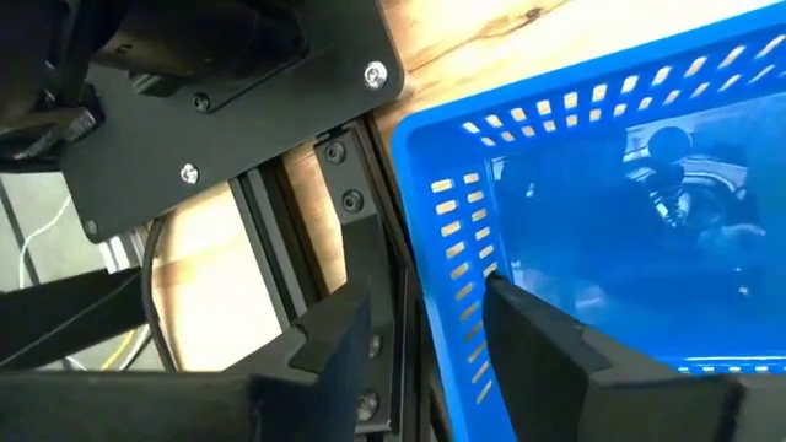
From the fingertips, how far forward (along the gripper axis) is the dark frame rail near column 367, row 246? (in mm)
44
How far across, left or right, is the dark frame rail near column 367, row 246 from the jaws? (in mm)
left: 21
